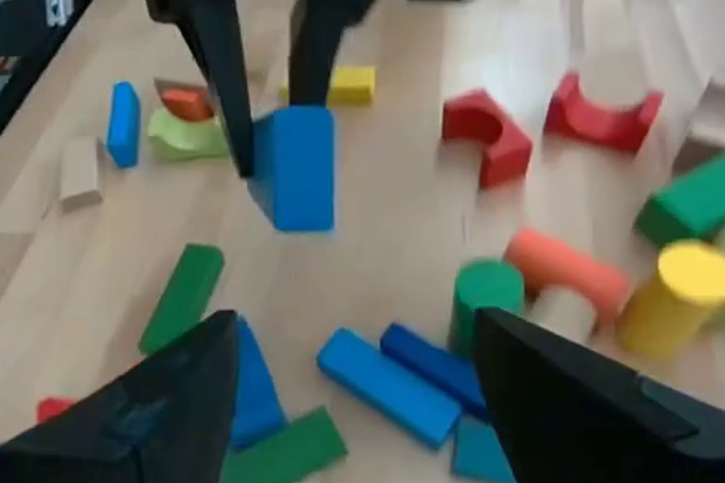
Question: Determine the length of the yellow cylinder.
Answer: About 6.7 cm.

